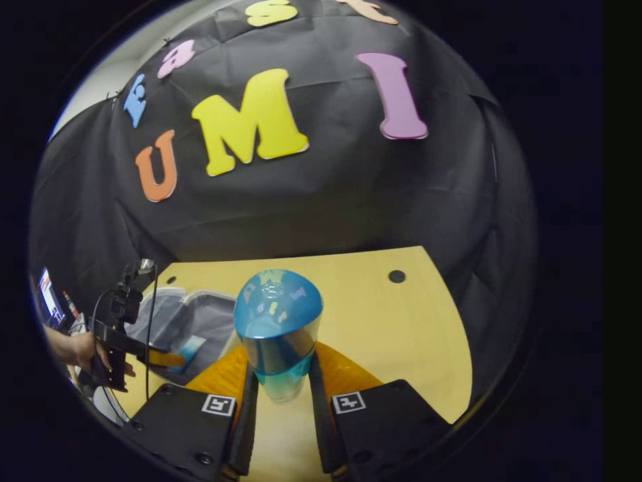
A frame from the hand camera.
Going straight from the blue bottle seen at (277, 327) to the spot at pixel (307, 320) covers 1.2 centimeters.
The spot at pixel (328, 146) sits 61.4 centimeters from the camera.
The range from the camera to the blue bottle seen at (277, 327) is 7.3 centimeters.
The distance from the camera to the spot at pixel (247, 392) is 7.1 centimeters.
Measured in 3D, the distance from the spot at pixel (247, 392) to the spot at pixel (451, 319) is 50.7 centimeters.
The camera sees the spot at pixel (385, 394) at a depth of 6.8 centimeters.
